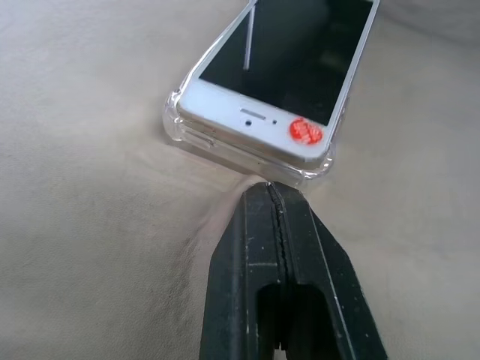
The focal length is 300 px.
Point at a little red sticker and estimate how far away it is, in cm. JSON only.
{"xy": [305, 133], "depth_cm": 10.5}
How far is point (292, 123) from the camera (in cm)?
10.6
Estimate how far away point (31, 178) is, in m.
0.100
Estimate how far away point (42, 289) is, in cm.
8.5
